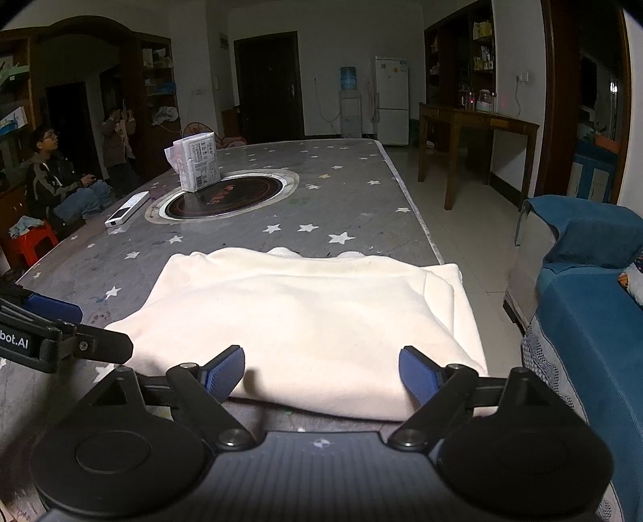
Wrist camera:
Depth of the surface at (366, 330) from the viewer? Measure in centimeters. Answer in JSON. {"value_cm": 19.4}
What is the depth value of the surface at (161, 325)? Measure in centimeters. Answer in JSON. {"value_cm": 19.7}
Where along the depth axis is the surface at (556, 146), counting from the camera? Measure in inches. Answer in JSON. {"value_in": 61.2}
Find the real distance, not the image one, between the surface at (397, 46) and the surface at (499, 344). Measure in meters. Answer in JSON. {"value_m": 4.657}
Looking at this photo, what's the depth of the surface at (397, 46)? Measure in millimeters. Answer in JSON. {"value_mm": 3537}
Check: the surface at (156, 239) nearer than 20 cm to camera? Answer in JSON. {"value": false}
